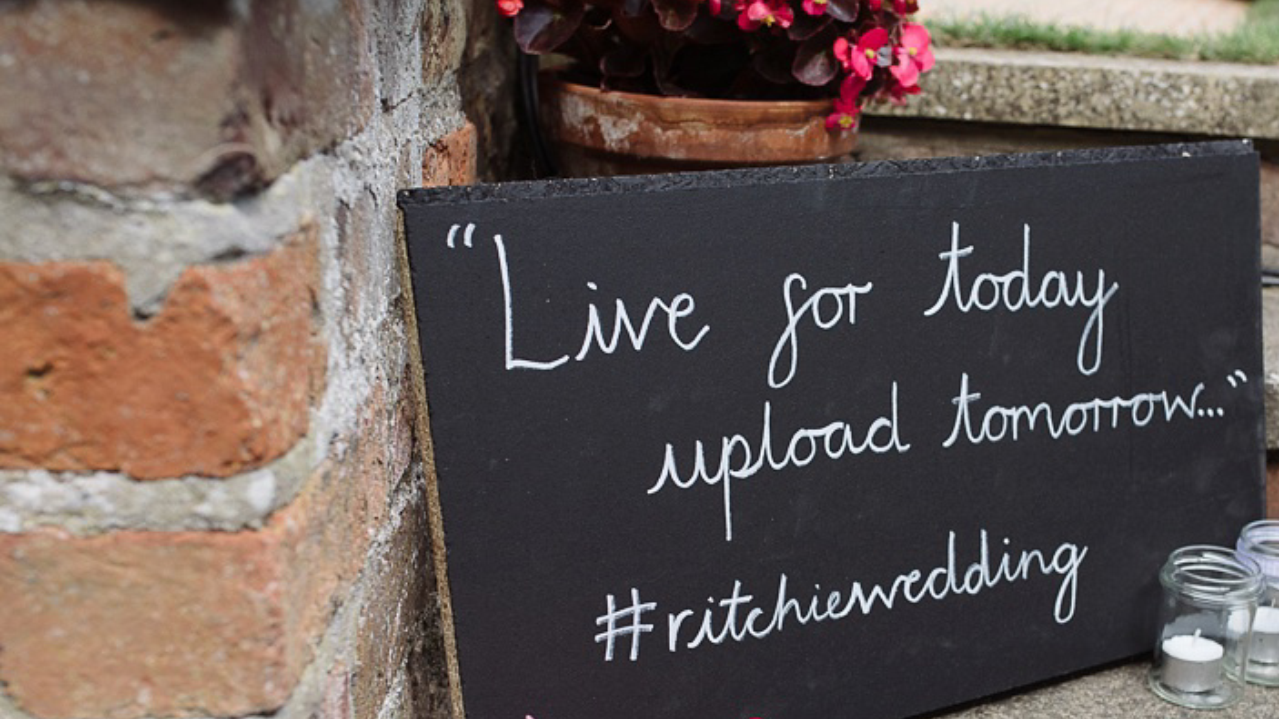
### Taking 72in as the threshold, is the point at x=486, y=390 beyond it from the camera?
no

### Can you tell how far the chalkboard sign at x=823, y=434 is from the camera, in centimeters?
~154.2cm

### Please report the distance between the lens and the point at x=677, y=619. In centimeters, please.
~150.0cm

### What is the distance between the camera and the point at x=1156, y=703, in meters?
~1.673m

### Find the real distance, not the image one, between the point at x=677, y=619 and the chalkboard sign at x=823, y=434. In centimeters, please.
~15.6cm

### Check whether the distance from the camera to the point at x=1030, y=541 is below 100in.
yes

